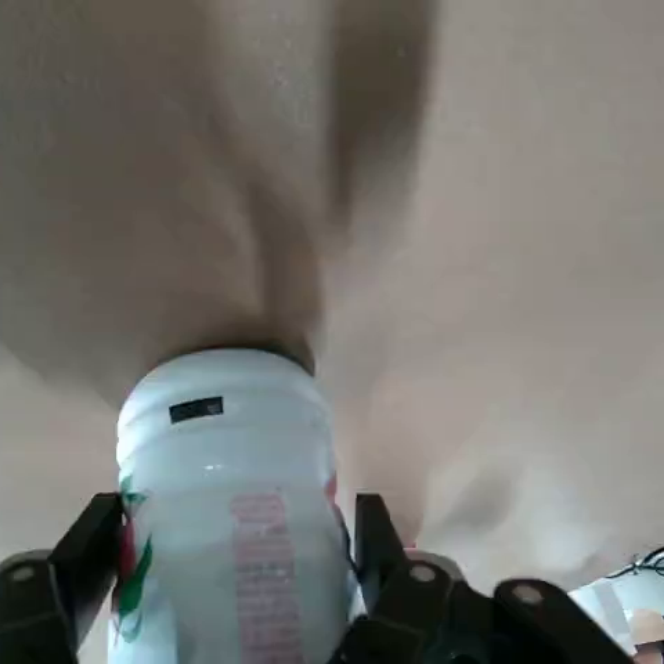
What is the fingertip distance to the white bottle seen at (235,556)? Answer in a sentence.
I'd put it at 3.7 cm.

